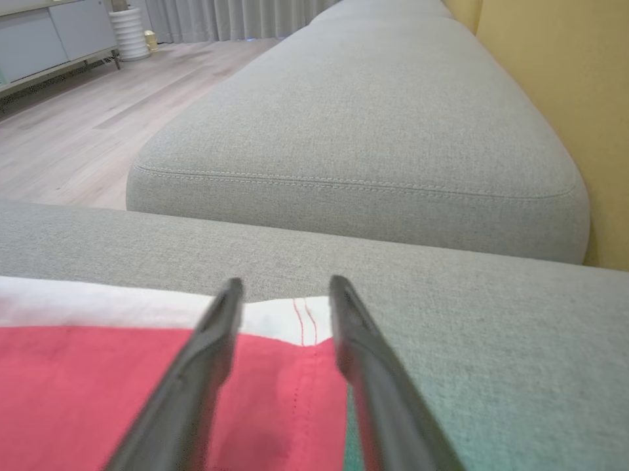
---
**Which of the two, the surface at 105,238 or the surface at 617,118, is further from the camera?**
The surface at 617,118 is further away.

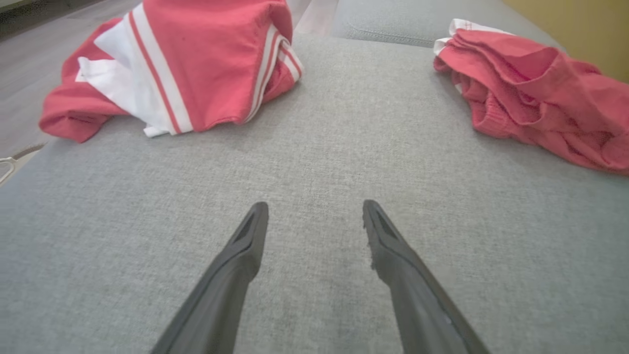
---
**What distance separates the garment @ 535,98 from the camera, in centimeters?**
I'd estimate 16.1 cm.

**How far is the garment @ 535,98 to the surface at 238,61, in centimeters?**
Estimated: 20.9 cm.

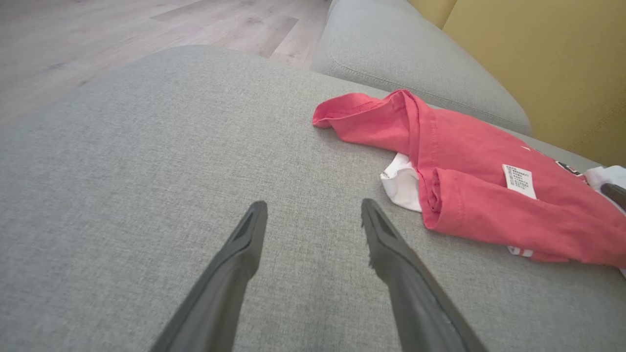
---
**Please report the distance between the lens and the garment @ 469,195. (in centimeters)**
Its depth is about 17.4 cm.

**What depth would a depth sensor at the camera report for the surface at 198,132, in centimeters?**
The camera is 19.7 cm from the surface at 198,132.

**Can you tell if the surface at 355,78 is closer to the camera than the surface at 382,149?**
No

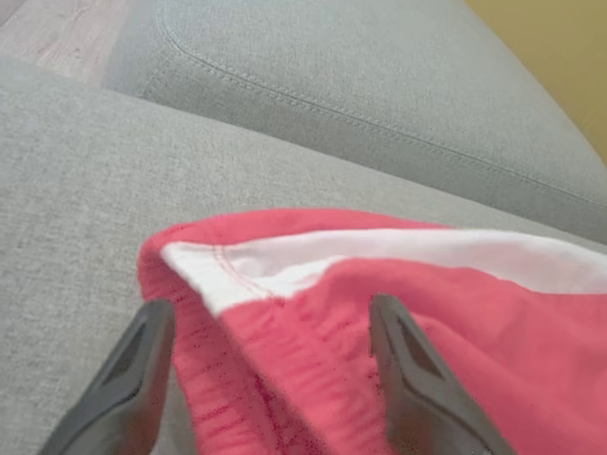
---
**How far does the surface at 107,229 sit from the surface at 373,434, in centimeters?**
It's about 11.8 cm.

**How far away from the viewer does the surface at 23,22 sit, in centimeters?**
100.8 cm or so.

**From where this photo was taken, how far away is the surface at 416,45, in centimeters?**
55.6 cm, roughly.

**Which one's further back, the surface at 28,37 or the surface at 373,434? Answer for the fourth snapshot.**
That would be the surface at 28,37.

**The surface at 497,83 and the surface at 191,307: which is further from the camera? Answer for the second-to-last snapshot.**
The surface at 497,83 is more distant.

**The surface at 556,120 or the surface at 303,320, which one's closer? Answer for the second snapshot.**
The surface at 303,320 is in front.

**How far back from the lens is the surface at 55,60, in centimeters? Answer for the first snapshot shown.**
Around 200.9 cm.

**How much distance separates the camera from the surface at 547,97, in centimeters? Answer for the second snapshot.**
15.5 cm from the camera.

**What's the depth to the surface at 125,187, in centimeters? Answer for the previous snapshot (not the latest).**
Depth: 14.9 cm.

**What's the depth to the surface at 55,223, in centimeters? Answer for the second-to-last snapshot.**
About 12.7 cm.

